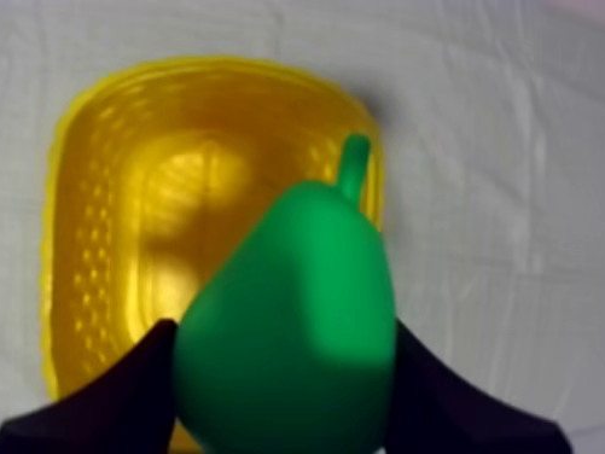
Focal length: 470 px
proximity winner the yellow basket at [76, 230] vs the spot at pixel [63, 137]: The spot at pixel [63, 137].
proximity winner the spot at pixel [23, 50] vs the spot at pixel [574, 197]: The spot at pixel [23, 50].
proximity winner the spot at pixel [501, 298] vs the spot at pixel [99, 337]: The spot at pixel [99, 337].
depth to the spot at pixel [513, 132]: 40 cm.
